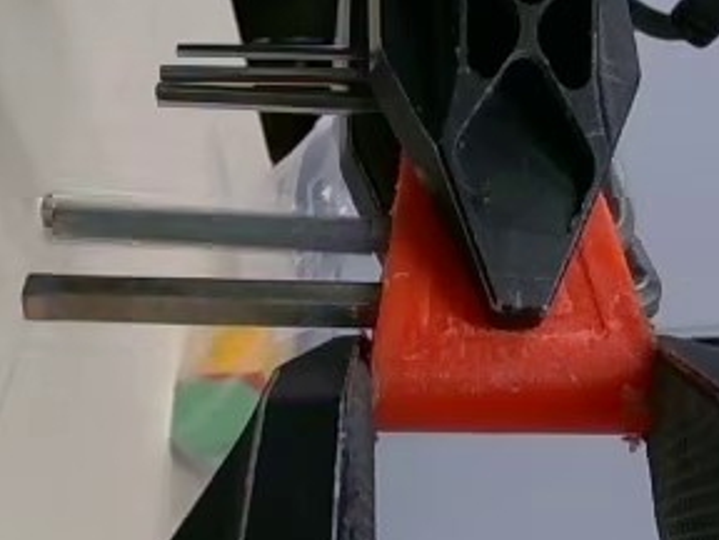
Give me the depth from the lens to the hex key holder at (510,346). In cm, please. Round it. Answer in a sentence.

The hex key holder at (510,346) sits 9 cm from the camera.

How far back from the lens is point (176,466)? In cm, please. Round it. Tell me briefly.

The distance between the lens and point (176,466) is 50 cm.

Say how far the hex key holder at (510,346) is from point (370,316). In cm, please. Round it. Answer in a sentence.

Measured point to point, the hex key holder at (510,346) and point (370,316) are 2 cm apart.

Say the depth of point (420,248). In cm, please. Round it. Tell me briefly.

The camera sees point (420,248) at a depth of 10 cm.

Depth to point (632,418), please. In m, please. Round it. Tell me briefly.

Point (632,418) sits 0.09 m from the camera.

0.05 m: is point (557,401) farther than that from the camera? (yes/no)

Yes

